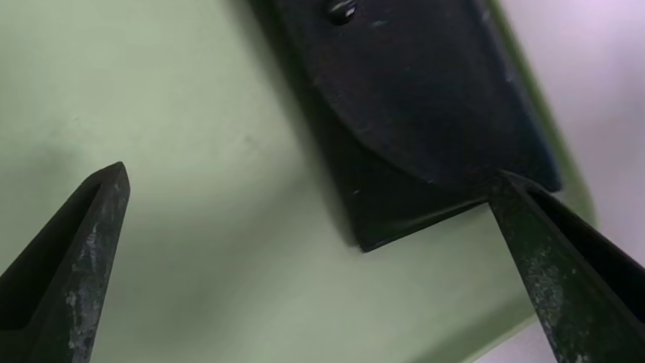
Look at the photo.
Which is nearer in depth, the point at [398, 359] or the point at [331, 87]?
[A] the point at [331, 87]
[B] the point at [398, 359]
A
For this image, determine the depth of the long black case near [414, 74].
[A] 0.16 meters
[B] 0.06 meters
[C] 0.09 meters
A
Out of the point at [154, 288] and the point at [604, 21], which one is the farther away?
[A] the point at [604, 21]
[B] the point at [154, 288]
A
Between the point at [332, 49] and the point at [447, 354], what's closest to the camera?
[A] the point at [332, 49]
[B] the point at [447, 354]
A
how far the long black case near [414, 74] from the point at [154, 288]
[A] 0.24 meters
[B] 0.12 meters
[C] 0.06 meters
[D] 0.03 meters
B
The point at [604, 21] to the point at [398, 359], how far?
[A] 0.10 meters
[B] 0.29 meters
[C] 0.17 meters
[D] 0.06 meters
C
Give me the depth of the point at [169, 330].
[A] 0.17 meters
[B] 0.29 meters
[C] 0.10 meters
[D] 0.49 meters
A
